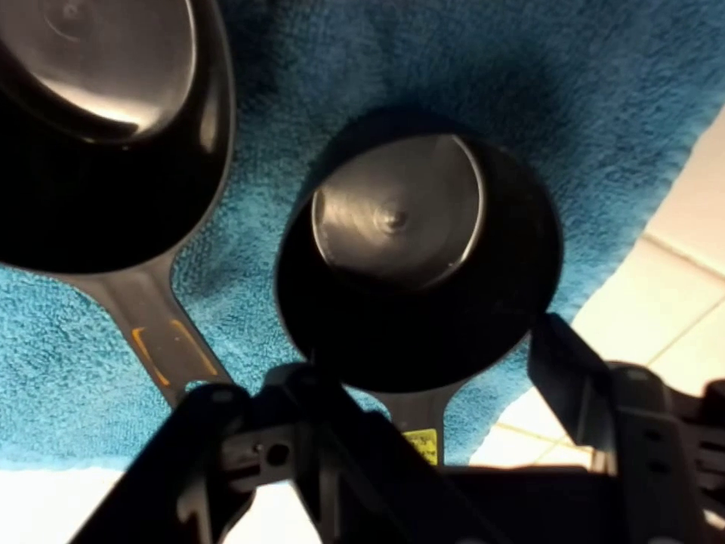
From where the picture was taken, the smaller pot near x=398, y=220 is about 18 centimeters away.
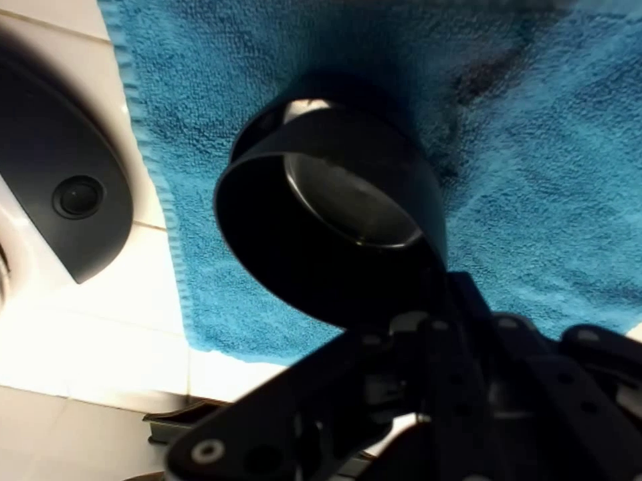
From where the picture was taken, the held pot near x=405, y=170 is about 16 centimeters away.
